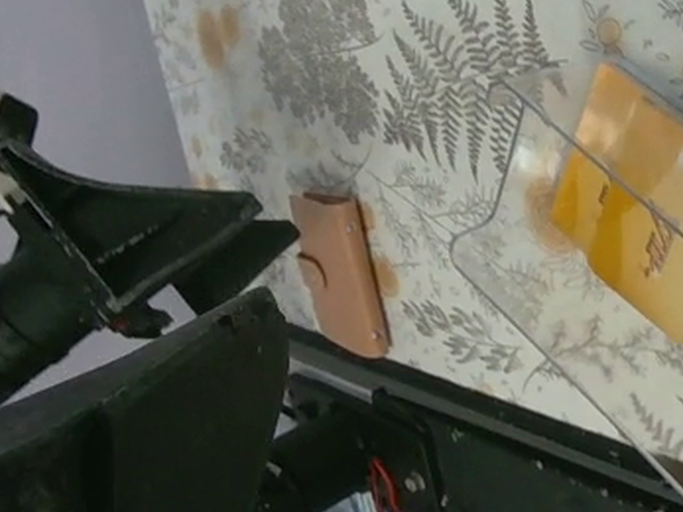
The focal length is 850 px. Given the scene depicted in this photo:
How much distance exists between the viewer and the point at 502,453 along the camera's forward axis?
1.636 ft

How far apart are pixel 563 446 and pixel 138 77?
0.572 m

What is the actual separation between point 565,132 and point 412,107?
0.117 meters

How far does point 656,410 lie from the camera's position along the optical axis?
1.228ft

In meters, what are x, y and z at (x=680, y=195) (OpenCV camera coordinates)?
(0.128, -0.022, 0.307)

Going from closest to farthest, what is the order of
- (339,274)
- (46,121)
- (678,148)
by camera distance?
(678,148), (339,274), (46,121)

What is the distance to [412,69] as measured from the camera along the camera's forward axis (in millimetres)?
452

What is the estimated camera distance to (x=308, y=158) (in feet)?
1.938

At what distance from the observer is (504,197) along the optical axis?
0.420 meters

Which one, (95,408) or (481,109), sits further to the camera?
(481,109)

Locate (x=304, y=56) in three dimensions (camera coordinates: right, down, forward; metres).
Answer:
(-0.022, -0.126, 0.549)

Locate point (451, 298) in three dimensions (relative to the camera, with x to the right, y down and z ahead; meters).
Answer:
(0.064, 0.024, 0.491)

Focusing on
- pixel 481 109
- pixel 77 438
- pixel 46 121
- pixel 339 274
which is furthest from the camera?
pixel 46 121

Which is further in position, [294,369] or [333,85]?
[294,369]

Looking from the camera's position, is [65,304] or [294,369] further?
[294,369]

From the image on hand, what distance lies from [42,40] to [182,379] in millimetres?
766

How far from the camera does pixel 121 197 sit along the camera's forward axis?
0.445 m

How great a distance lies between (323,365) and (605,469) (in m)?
0.291

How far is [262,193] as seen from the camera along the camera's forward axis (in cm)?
67.3

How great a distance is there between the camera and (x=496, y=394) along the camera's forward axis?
0.485 metres

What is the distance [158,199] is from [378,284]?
0.169m

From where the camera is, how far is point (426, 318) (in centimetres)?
52.5

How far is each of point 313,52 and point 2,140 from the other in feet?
0.592
